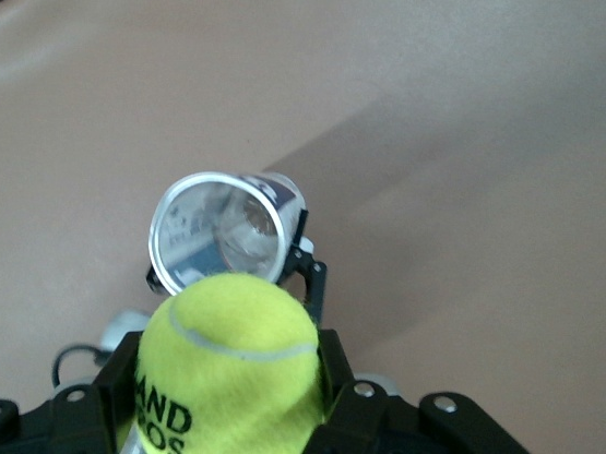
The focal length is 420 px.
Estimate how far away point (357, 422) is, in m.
0.097
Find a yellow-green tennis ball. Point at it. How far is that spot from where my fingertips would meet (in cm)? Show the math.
Where the fingertips would meet: pixel (231, 347), depth ~ 16.4 cm
Yellow-green tennis ball: pixel (228, 380), depth ~ 11.2 cm
Forward = object depth - fingertip depth = 11.2 - 16.4 = -5.2 cm
Right of the fingertips ~ 0.3 cm
Down from the fingertips ~ -1.0 cm
Straight-line distance = sqrt(forward**2 + right**2 + down**2) = sqrt((-5.2)**2 + 0.3**2 + (-1.0)**2) = 5.3 cm
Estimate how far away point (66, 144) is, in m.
0.453
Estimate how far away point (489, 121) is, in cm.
40.1
